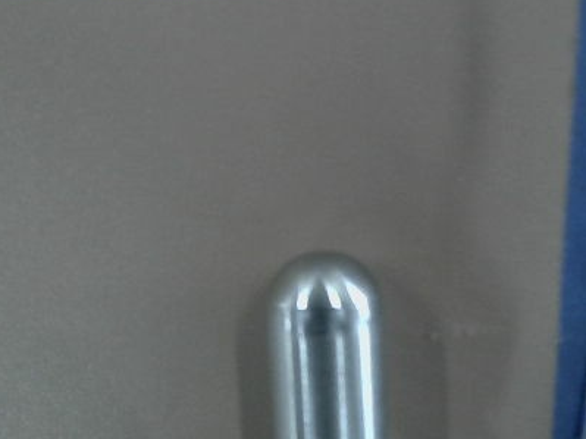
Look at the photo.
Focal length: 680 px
(1) depth from camera for the spot at pixel (165, 403)
Solution: Depth: 16.6 cm.
(2) How far is the spot at pixel (450, 121) from me, looking through this camera?
Solution: 14.2 cm, roughly.
(3) The spot at pixel (87, 107) is how far from the camera?
Solution: Close to 15.0 cm.
(4) Looking at this photo, what's the depth of the spot at pixel (63, 275)?
Solution: About 16.1 cm from the camera.
(5) How far is the spot at pixel (206, 303) from the spot at pixel (294, 196)?
Solution: The distance is about 3.3 cm.
